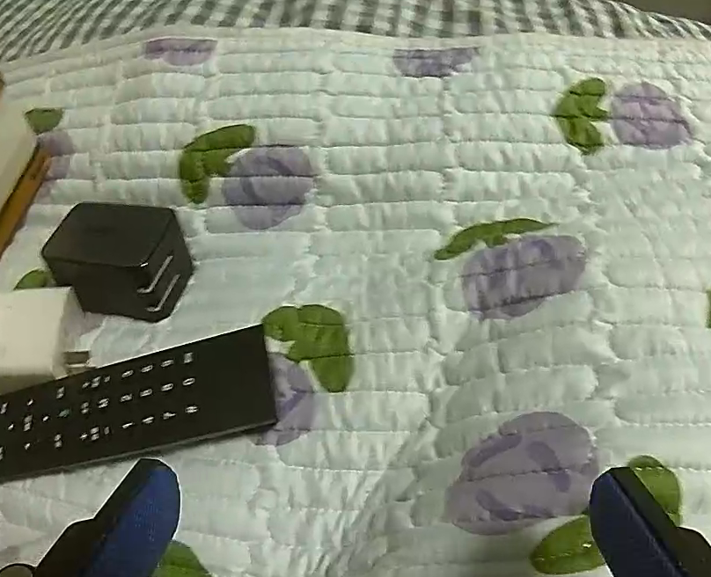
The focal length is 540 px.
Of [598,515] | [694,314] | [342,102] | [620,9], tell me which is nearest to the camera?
[598,515]

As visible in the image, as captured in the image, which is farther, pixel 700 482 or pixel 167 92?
pixel 167 92

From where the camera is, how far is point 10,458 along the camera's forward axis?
188mm

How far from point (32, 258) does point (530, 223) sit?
0.257m

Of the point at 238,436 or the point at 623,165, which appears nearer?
the point at 238,436

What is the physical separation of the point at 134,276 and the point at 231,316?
0.047 m

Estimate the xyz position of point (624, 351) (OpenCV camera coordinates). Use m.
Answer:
(0.087, 0.020, 0.160)

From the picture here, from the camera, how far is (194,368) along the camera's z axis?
0.660ft

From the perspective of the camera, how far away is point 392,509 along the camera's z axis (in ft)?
0.550

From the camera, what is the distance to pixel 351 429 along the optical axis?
0.642ft

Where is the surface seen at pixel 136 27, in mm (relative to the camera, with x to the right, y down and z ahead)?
(-145, -173, 308)

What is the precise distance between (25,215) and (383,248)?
8.27 inches

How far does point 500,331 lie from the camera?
0.190 meters

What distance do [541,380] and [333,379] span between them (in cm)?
7.9

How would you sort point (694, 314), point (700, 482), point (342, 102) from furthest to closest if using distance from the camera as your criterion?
point (342, 102), point (694, 314), point (700, 482)

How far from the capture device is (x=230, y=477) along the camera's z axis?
0.191 metres

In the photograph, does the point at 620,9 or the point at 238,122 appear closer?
the point at 238,122

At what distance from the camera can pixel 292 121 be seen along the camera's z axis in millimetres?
260

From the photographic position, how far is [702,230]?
184 mm

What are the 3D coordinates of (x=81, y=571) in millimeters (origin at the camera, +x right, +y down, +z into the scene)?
(-44, 44, 70)

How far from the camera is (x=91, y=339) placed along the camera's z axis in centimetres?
23.8

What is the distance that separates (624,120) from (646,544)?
22.1 centimetres
